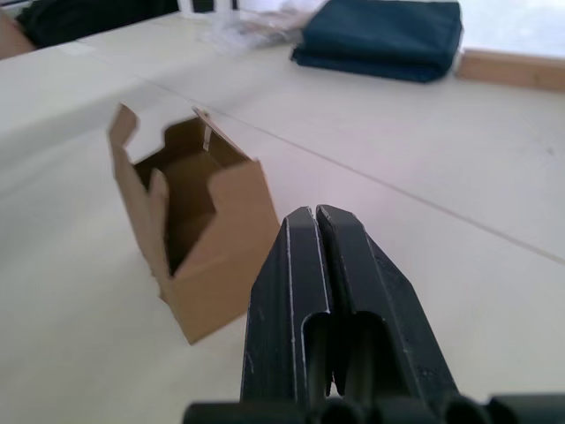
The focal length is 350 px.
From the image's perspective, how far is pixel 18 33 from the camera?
0.813m

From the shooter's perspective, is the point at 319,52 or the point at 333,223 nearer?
the point at 333,223

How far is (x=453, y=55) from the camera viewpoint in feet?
1.530

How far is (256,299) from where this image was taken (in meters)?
0.067

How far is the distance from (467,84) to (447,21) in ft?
0.354

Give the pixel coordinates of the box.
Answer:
[193, 238]

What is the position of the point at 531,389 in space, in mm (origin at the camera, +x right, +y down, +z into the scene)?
(130, 94, 176)

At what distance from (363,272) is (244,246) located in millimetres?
107

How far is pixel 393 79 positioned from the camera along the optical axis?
49.0 cm

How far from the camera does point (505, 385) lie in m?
0.178

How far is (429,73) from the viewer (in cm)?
46.1

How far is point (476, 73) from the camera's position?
0.460m

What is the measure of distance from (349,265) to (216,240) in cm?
10.4

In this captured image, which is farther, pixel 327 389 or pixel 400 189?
pixel 400 189

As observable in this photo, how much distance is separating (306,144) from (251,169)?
0.208m

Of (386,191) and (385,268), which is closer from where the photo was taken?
(385,268)

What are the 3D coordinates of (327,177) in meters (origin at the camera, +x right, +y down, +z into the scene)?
(0.043, -0.028, 0.318)

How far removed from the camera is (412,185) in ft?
1.001
